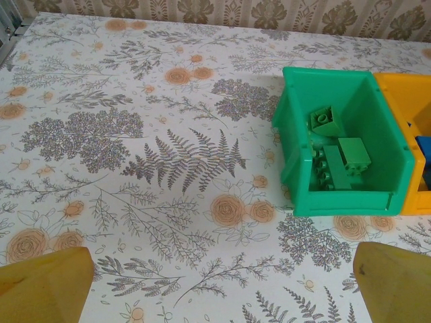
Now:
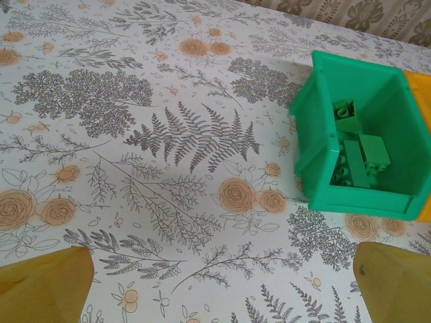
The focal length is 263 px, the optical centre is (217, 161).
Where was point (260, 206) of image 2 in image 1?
[250, 217]
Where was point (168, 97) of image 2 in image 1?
[157, 127]
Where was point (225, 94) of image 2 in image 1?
[211, 116]
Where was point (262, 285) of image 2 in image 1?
[257, 292]
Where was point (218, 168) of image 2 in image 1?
[208, 187]
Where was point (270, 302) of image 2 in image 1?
[265, 307]
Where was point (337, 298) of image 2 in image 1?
[330, 297]
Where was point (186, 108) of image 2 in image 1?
[174, 134]
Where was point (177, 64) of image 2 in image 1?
[164, 94]
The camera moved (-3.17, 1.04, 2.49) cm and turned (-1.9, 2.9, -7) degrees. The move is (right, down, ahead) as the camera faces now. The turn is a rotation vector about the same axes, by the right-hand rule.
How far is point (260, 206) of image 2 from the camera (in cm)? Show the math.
In image 1: (250, 217)
Lens distortion: small
Corrected for the turn = (250, 217) rotated by (1.9, -2.9, 7) degrees = (230, 210)
Disparity in x = 230 − 260 = -30 px
Pixels from centre = 230 − 217 = 13 px
Depth = (focal length × move right − pixels from centre × move ahead) ÷ disparity = (263 × (-3.17) − 13 × 2.49) ÷ (-30) = (-833.71 − 32.37) ÷ (-30) = -866.08 ÷ (-30) = 28.9 cm
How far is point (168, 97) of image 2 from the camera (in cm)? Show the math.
In image 1: (157, 127)
Lens distortion: small
Corrected for the turn = (157, 127) rotated by (1.9, -2.9, 7) degrees = (148, 110)
Disparity in x = 148 − 168 = -20 px
Pixels from centre = 148 − 217 = -69 px
Depth = (focal length × move right − pixels from centre × move ahead) ÷ disparity = (263 × (-3.17) − (-69) × 2.49) ÷ (-20) = (-833.71 − (-171.81)) ÷ (-20) = -661.9 ÷ (-20) = 33.1 cm
